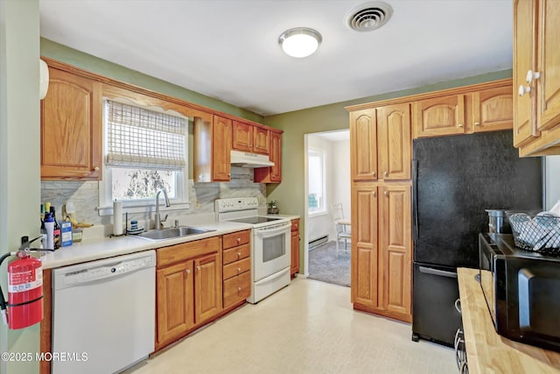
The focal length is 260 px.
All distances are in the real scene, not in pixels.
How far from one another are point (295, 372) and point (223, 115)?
269 centimetres

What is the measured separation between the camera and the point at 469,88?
7.44 ft

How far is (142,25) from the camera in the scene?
1913 millimetres

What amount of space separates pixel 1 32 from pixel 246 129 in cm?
232

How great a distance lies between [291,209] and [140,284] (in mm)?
2514

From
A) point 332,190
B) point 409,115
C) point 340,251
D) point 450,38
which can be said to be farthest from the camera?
point 332,190

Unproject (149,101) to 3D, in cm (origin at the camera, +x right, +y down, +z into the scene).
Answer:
(-123, -80, 243)

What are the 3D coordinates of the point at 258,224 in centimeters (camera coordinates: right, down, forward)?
(-26, 45, 313)

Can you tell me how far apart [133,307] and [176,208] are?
1229mm

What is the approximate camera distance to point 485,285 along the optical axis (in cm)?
137

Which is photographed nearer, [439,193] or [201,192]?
[439,193]

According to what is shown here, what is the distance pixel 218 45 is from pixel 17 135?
1.50 meters

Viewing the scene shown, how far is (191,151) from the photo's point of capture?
10.4 feet

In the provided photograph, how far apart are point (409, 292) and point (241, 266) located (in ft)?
5.78

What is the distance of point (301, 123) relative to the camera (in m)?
4.01

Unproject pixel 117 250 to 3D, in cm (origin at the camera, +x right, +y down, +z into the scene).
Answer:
(-116, 45, 185)

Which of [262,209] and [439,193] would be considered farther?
[262,209]

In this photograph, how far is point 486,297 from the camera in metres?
1.23

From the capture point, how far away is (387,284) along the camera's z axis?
2.67 meters

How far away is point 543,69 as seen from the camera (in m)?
0.83

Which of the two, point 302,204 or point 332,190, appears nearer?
point 302,204

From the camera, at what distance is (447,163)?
7.16 ft

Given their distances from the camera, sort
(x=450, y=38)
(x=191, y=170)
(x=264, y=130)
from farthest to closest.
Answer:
(x=264, y=130), (x=191, y=170), (x=450, y=38)
